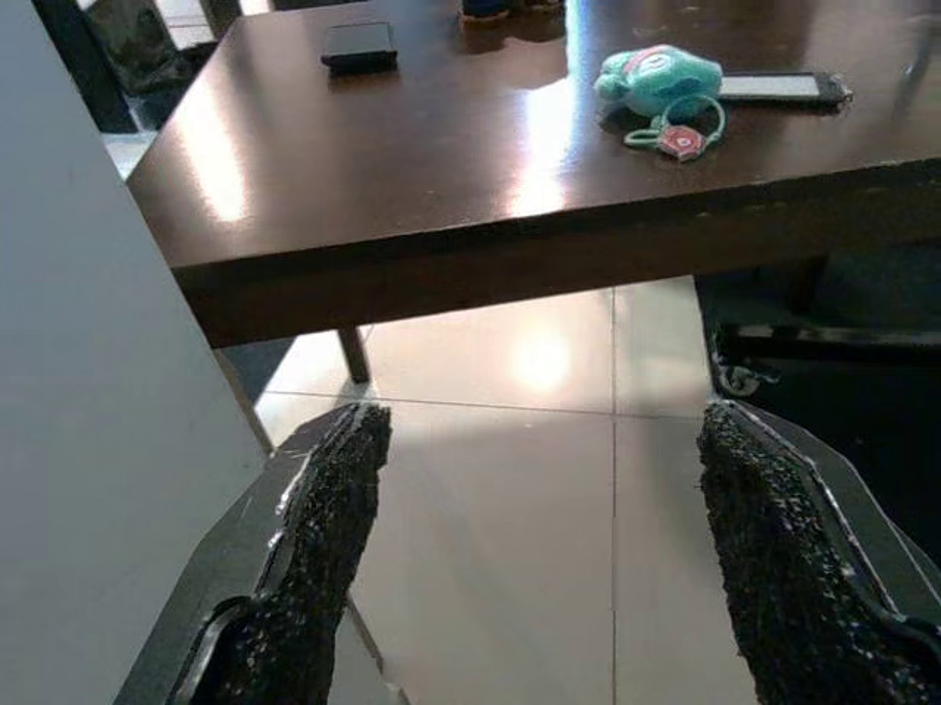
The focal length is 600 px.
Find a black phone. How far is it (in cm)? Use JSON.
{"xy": [355, 47], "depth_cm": 62.5}
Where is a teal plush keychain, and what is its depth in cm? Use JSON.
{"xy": [662, 81], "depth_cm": 42.0}
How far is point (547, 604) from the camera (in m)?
0.88
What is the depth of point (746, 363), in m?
1.18
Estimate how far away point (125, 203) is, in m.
0.29
